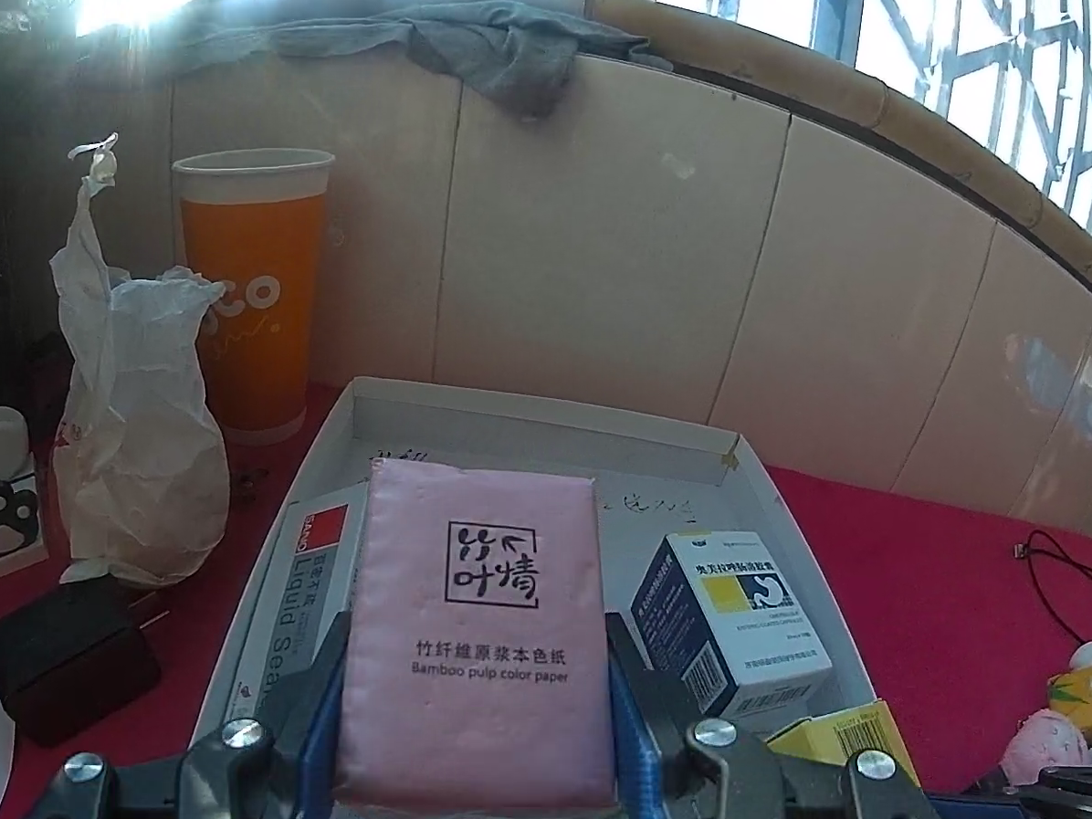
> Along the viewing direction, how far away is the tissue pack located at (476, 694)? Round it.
9 centimetres.
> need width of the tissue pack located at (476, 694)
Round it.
5 centimetres.
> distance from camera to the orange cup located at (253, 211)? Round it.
23 centimetres.
